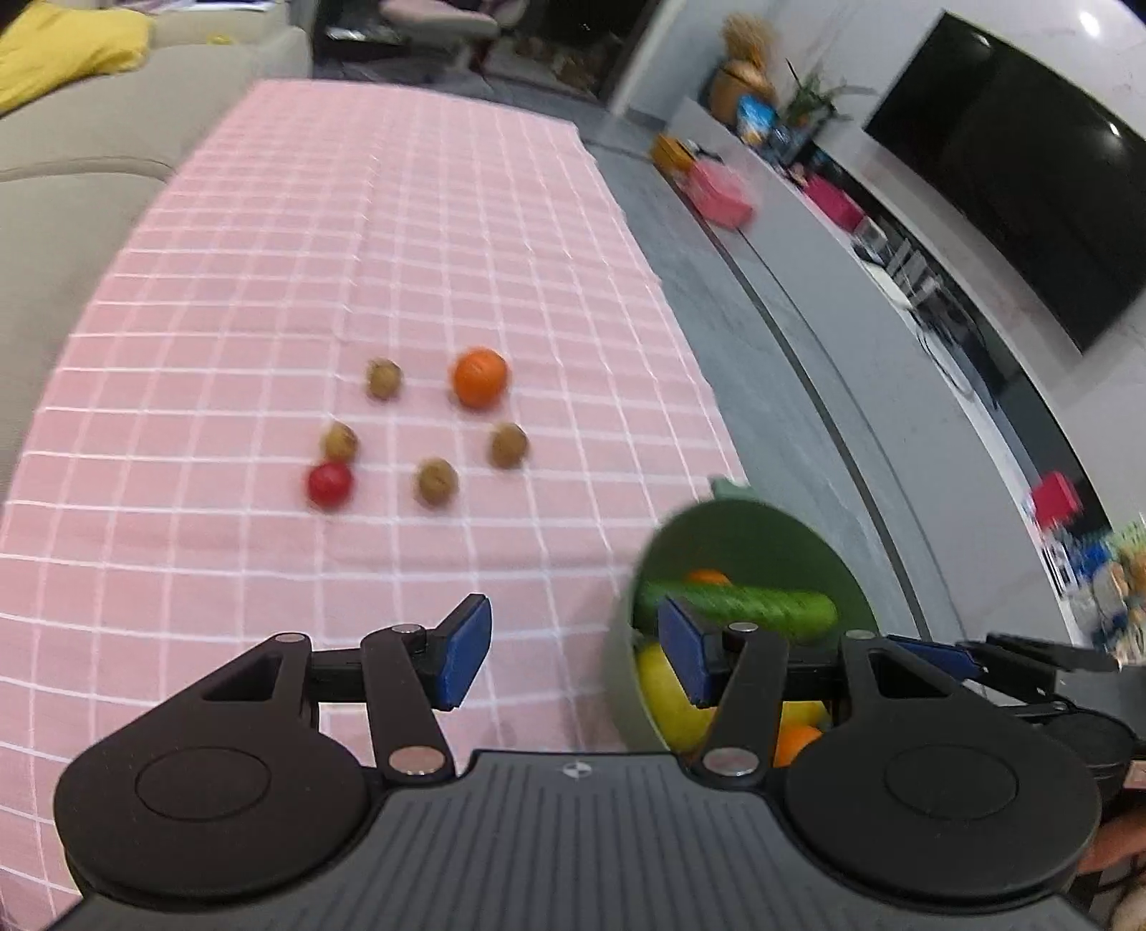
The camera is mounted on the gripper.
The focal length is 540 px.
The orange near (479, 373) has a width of 3.9 centimetres.
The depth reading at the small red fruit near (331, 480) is 28.9 centimetres.
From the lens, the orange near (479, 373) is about 36.6 centimetres away.
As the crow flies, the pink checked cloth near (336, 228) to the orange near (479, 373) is 25.7 centimetres.
